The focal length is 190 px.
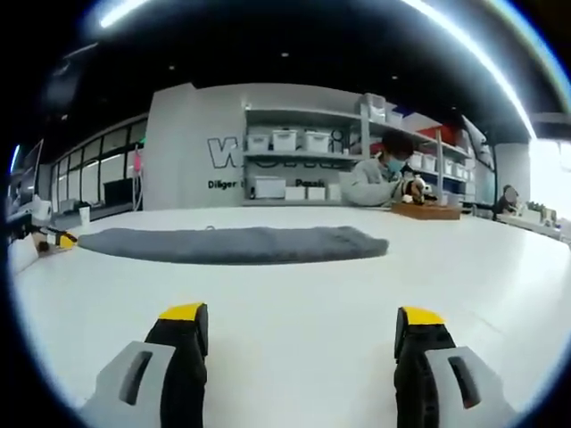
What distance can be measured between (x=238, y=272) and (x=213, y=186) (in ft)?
8.673

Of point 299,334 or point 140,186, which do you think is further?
point 140,186

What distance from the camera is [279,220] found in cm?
61.8

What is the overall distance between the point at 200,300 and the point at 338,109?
3.197 meters

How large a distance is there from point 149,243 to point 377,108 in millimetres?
2819

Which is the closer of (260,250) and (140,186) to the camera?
(260,250)

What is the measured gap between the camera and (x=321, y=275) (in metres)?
0.239

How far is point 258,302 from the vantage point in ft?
0.582

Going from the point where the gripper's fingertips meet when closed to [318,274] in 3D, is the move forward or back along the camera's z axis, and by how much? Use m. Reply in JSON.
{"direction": "forward", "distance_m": 0.118}

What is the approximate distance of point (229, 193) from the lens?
8.554 feet

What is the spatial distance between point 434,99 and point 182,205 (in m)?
4.790

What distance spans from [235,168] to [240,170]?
73 millimetres

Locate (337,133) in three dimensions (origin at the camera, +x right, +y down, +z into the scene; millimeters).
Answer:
(632, -1385, 2640)

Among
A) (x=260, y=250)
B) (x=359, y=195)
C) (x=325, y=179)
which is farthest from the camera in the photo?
(x=325, y=179)

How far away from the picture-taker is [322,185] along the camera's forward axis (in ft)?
9.133

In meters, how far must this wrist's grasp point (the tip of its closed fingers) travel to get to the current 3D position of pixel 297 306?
0.055

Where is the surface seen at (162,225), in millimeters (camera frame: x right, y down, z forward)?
(-447, 7, 517)

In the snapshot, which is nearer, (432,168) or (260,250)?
(260,250)

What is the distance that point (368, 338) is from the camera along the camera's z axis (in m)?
0.124

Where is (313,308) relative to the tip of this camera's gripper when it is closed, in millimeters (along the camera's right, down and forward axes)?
(5, 28, 43)

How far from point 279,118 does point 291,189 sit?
3.264 ft

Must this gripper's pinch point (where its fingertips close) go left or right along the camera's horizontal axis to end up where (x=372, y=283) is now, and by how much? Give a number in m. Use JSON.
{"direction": "right", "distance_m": 0.083}

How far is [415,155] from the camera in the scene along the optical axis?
2319 millimetres

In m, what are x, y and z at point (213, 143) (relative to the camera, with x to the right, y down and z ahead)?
(-1.225, -1.181, 2.424)

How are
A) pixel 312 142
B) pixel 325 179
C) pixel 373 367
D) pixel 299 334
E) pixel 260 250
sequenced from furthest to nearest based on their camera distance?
pixel 325 179 → pixel 312 142 → pixel 260 250 → pixel 299 334 → pixel 373 367

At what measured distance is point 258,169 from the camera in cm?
259.8

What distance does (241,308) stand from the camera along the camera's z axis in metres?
0.164
